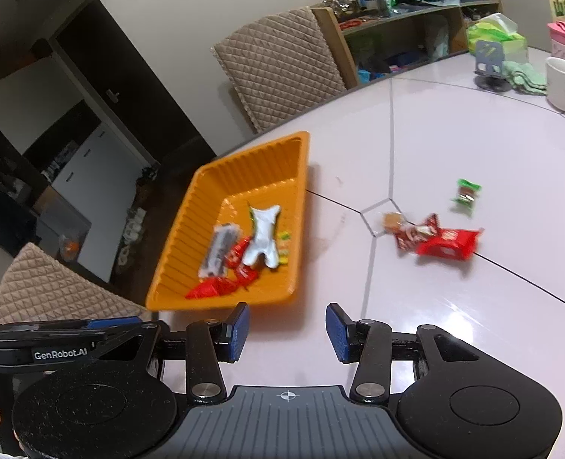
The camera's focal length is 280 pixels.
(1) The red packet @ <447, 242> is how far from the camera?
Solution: 242 millimeters, roughly.
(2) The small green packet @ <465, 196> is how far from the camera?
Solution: 276 millimeters, roughly.
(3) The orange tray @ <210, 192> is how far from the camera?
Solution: 482 millimeters, roughly.
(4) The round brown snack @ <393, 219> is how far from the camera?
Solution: 309 millimeters, roughly.
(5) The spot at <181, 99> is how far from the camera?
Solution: 1245 millimeters, roughly.
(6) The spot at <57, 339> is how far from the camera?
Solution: 114 millimeters, roughly.
